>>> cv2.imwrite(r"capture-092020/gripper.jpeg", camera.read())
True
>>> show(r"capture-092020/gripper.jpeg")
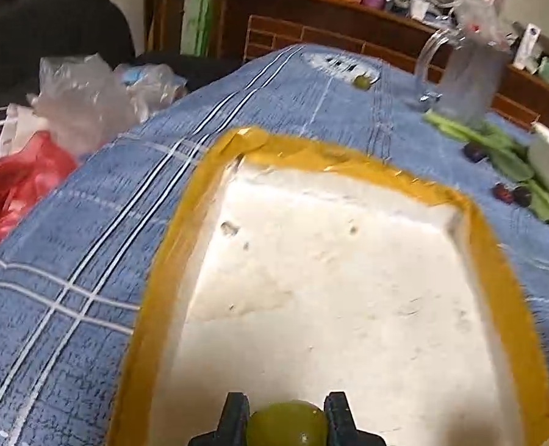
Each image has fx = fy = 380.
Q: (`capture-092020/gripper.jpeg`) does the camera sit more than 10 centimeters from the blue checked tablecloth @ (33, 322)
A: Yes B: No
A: A
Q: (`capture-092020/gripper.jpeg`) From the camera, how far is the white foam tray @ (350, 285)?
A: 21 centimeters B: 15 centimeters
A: A
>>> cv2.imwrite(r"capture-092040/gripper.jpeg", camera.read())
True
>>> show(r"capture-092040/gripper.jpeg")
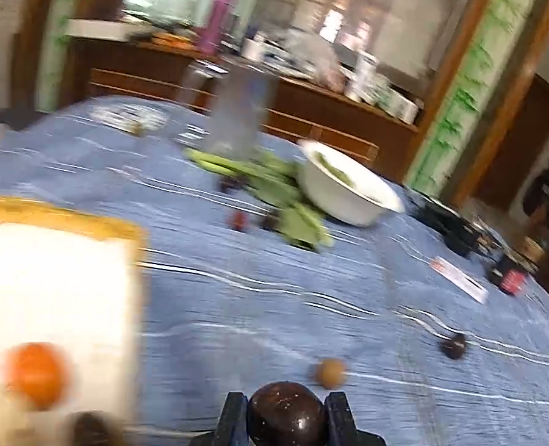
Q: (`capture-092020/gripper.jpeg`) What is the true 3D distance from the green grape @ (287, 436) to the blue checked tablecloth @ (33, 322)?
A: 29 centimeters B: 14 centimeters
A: B
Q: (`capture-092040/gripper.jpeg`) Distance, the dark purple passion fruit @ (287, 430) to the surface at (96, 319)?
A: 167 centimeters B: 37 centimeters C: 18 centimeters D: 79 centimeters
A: C
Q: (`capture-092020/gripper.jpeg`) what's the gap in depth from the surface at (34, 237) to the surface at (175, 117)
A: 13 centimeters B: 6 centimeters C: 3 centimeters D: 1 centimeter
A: A
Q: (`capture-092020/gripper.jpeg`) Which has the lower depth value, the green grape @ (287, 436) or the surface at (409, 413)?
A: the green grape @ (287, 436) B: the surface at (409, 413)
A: A
